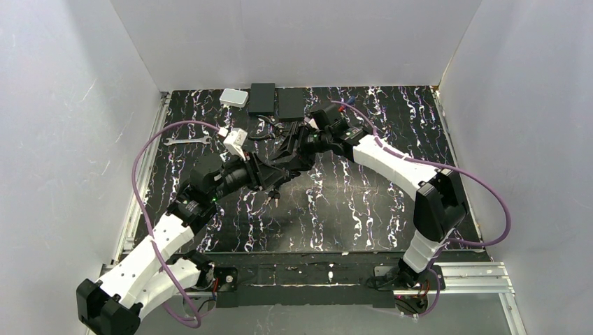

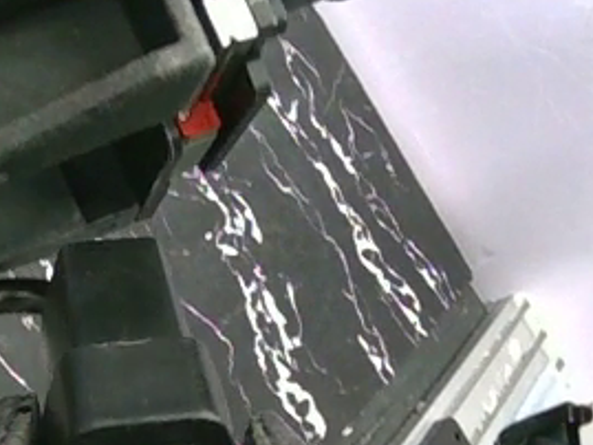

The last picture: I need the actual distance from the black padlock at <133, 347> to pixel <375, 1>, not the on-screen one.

I'd say 69.0 cm.

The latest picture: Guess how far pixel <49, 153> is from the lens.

Roughly 13.9 cm from the viewpoint.

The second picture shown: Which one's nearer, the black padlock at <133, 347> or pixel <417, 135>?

It's the black padlock at <133, 347>.

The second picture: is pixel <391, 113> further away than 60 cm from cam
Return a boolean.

true

